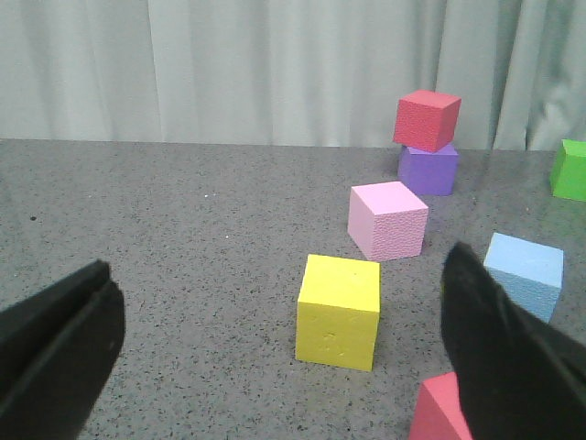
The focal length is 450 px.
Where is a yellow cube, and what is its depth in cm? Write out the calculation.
Position in the image: (339, 302)
Opposite edges: (330, 363), (345, 258)
Span in pixels = sqrt((345 - 330)**2 + (363 - 258)**2) = 106 px
Actual span ~ 8.3 cm
Depth = focal length * actual span / span in pixels = 450 * 8.3 / 106 = 35.2 cm
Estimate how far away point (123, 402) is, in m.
0.324
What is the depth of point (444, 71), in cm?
68.4
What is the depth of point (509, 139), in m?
0.747
